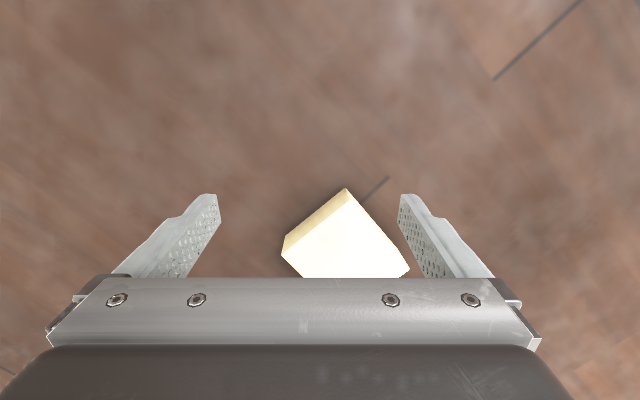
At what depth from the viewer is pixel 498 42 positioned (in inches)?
8.76

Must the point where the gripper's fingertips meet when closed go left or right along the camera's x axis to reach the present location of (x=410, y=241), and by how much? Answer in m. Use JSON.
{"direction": "right", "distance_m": 0.055}

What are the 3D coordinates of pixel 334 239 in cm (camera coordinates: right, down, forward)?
(1.3, 3.5, 23.1)

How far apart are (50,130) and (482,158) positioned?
39.6 centimetres

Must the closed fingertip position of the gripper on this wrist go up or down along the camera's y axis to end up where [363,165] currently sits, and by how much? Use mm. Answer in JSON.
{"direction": "up", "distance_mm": 38}

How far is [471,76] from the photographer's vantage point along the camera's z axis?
9.06 inches

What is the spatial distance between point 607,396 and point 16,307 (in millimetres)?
745

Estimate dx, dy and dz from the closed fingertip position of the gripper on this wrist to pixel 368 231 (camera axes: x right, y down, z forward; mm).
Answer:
(49, 22, 66)

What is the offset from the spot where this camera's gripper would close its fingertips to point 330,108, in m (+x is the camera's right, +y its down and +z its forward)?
(0.016, -0.086, 0.071)

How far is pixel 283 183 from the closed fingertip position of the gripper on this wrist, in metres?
0.098

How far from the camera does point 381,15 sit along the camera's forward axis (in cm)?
21.4

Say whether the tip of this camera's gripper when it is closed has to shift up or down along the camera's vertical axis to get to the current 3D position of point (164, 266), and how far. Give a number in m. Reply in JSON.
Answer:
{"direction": "down", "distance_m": 0.022}

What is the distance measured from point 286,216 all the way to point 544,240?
10.85 inches

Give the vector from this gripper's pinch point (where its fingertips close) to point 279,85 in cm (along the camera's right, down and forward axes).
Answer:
(-2.8, -10.4, 6.4)

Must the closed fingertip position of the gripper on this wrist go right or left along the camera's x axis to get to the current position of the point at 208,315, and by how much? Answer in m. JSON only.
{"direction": "left", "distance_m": 0.020}

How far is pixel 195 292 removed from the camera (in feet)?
0.233

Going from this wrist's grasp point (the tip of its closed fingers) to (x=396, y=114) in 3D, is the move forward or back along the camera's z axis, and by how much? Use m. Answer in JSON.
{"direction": "forward", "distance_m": 0.075}

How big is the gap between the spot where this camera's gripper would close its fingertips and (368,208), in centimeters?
11.6

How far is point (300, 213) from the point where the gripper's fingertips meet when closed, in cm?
10.3

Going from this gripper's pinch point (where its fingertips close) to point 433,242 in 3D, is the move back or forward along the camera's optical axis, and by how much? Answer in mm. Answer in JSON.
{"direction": "back", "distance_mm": 49}
